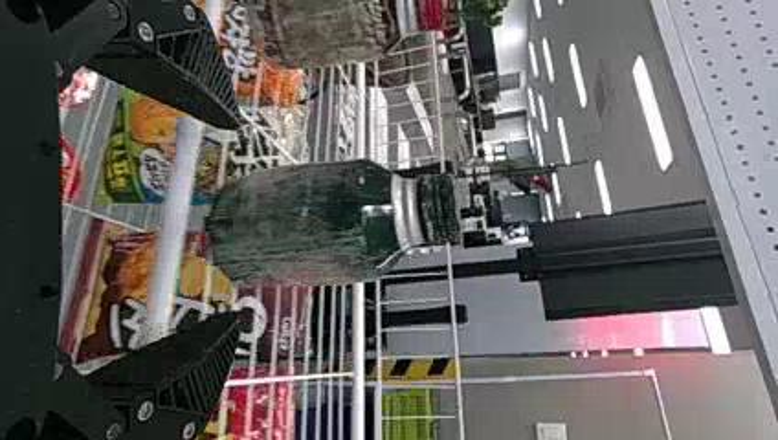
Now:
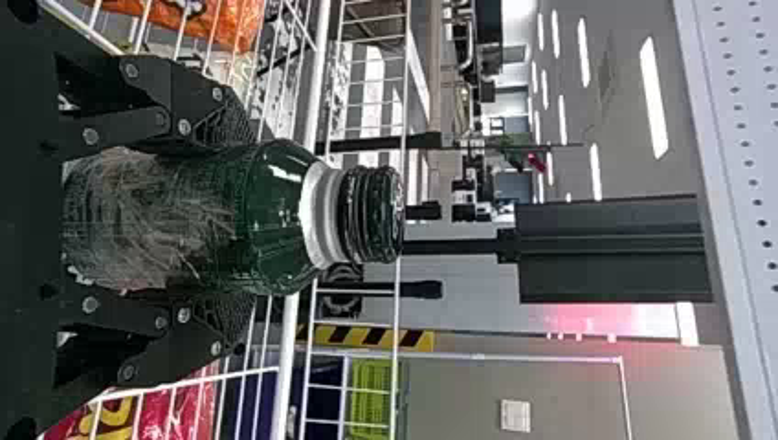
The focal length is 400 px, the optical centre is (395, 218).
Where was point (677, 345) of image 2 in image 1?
[709, 354]
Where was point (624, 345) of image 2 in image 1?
[653, 358]
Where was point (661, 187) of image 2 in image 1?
[670, 198]
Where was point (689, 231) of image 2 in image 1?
[703, 236]
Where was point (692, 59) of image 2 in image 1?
[684, 80]
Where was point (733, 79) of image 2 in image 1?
[721, 94]
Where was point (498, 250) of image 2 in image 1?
[518, 269]
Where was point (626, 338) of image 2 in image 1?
[654, 350]
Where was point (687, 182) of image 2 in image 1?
[694, 190]
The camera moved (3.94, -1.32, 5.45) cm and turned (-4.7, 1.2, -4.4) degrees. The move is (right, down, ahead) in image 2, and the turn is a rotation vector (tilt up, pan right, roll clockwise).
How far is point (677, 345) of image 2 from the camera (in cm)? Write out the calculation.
Match in image 1: (709, 354)
Lens distortion: small
With the camera's turn undone = (709, 354) rotated by (4.7, -1.2, 4.4) degrees = (678, 339)
Shift in y = 339 - 345 = -6 px, too small to triangulate
Depth ≈ 172.1 cm
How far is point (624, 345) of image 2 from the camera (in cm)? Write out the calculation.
Match in image 1: (653, 358)
Lens distortion: small
With the camera's turn undone = (653, 358) rotated by (4.7, -1.2, 4.4) degrees = (625, 339)
Shift in y = 339 - 345 = -6 px, too small to triangulate
Depth ≈ 176.3 cm
